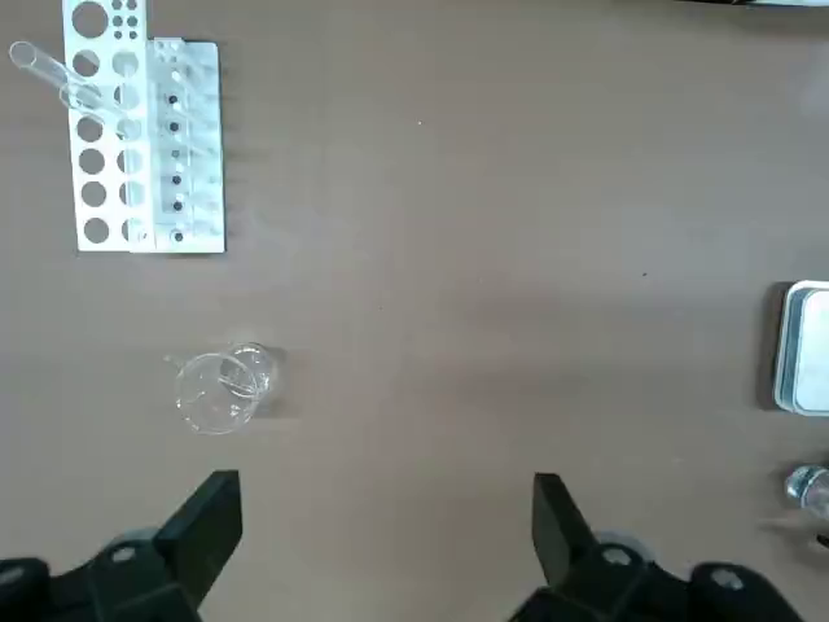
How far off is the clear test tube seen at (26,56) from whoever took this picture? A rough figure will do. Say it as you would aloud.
three hundred eighty millimetres
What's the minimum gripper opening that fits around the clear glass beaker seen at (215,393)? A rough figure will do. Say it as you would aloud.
one hundred eighteen millimetres
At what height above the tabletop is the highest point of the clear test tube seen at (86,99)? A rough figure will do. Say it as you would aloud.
one hundred twenty-seven millimetres
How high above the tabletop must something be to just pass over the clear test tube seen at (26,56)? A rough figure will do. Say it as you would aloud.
one hundred sixty-one millimetres
